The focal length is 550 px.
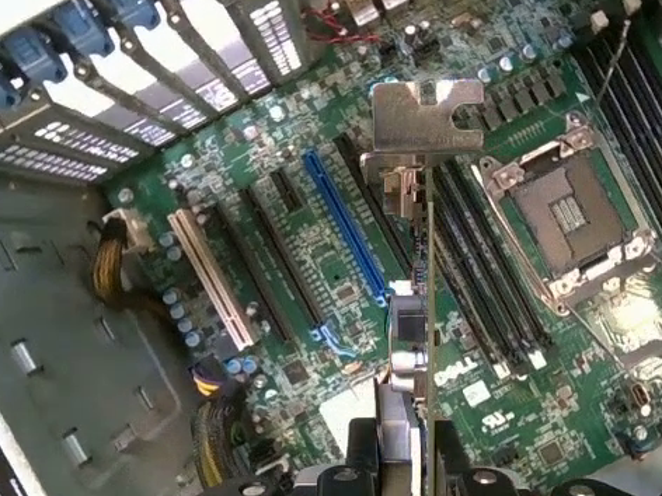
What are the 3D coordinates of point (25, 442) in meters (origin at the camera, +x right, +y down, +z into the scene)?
(-0.101, 0.065, 0.185)

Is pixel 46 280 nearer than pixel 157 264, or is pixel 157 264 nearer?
pixel 46 280

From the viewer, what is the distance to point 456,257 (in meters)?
0.309

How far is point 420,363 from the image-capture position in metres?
0.142

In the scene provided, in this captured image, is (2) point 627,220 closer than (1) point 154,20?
No

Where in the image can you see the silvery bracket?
(429, 116)

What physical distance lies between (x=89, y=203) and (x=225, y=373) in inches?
4.85

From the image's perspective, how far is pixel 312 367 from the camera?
321mm

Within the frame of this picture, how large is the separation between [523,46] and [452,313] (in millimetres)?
157

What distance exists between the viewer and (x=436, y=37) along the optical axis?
1.032 feet

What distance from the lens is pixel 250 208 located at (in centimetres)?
31.3

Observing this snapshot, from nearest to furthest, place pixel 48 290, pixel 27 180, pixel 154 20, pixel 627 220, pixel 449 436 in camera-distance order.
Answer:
pixel 449 436
pixel 154 20
pixel 48 290
pixel 27 180
pixel 627 220

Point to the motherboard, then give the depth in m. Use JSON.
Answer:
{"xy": [292, 346], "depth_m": 0.321}

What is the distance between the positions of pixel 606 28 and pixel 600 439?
23.3cm

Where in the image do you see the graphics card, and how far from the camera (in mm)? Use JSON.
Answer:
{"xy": [406, 331], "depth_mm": 146}

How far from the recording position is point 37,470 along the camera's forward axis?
183mm

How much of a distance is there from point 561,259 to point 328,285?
134 mm

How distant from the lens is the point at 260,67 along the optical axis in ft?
0.937

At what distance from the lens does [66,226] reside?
285mm

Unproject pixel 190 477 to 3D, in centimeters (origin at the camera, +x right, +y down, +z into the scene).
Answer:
(-6.9, 11.3, 27.0)
